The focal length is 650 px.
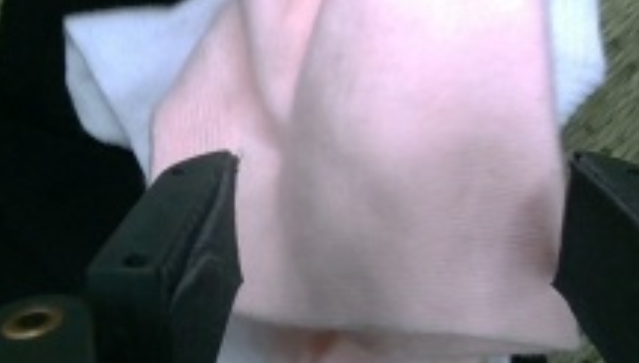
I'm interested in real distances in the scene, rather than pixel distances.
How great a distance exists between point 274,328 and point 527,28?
0.082 m

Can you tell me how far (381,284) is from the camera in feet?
0.382

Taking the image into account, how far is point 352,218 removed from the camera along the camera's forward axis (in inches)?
4.61

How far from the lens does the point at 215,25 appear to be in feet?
0.490

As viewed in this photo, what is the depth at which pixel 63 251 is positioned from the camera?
15.9cm

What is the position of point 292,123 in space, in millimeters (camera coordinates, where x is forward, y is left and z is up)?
(125, 5, 11)

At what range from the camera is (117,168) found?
16.3 centimetres

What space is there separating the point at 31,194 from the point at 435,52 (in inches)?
4.06

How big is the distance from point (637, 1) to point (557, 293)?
6.26 inches

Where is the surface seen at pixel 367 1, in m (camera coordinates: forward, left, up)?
(0.116, -0.009, 0.033)

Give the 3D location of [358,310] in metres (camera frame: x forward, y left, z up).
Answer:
(0.119, -0.007, -0.023)

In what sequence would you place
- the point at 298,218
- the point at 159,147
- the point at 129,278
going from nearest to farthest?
the point at 129,278, the point at 298,218, the point at 159,147

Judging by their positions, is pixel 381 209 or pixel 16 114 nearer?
pixel 381 209

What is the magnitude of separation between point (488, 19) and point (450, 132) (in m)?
0.022

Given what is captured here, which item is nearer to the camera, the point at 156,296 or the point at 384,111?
the point at 156,296

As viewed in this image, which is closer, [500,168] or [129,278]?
[129,278]

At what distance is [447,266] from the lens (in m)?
0.114

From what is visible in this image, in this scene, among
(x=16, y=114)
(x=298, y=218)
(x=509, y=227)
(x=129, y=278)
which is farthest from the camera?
(x=16, y=114)

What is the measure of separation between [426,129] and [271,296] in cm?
4.3

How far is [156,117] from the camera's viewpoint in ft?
0.509

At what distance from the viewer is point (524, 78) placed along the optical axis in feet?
0.377

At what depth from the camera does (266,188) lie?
0.399 ft

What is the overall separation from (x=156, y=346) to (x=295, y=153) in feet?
0.197
